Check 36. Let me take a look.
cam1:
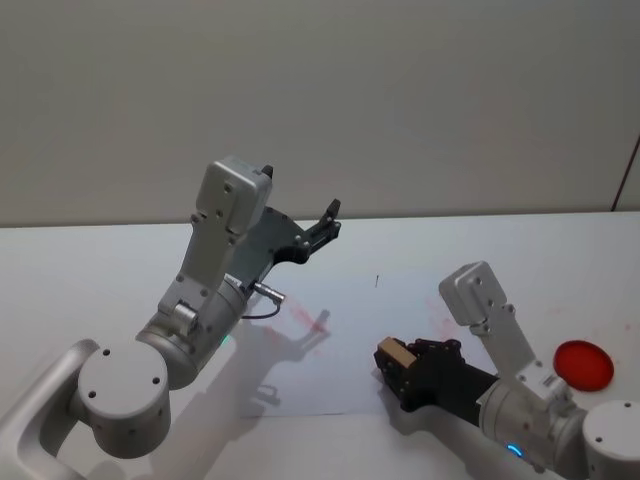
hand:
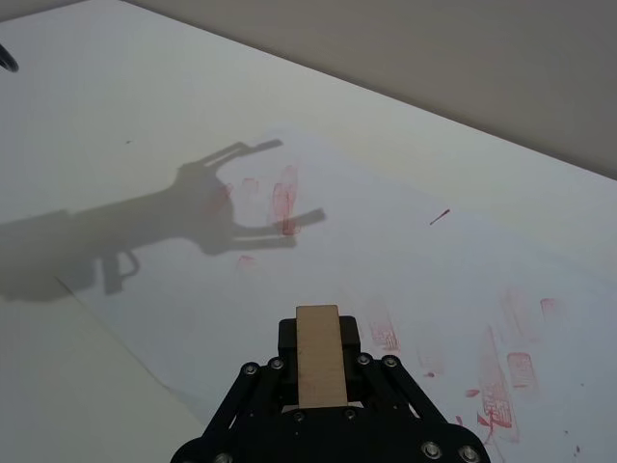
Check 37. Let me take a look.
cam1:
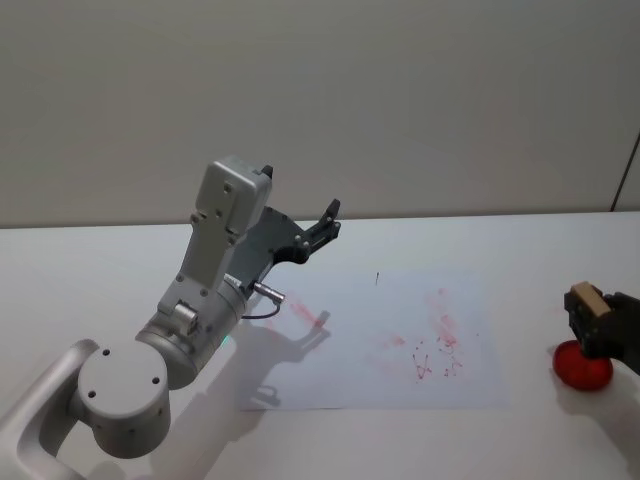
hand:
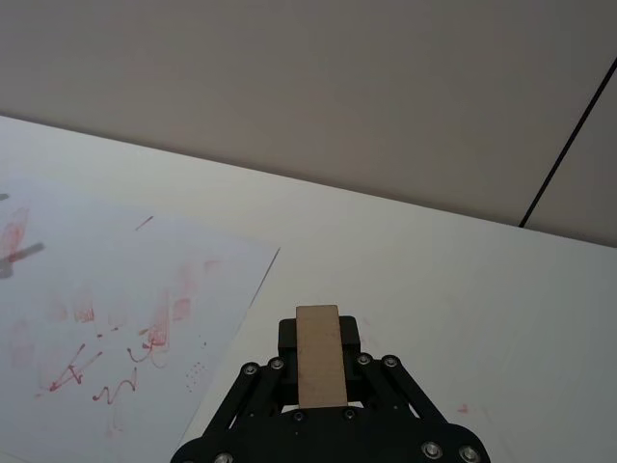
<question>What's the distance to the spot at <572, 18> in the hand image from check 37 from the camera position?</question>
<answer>26.6 cm.</answer>
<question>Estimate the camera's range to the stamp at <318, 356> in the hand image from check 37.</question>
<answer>14.7 cm.</answer>
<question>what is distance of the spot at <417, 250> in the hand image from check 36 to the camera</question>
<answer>24.9 cm.</answer>
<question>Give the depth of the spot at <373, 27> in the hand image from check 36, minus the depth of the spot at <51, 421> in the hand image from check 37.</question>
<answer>10.5 cm.</answer>
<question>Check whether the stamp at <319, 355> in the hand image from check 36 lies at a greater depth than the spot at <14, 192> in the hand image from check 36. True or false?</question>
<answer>False.</answer>
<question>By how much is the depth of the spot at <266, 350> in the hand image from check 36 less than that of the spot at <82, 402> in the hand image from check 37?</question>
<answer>4.2 cm.</answer>
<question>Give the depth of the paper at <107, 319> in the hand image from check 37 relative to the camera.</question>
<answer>29.0 cm.</answer>
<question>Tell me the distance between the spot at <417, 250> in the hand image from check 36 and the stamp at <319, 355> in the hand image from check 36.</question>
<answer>12.9 cm.</answer>
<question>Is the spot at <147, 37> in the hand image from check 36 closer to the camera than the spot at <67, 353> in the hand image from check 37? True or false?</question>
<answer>False.</answer>
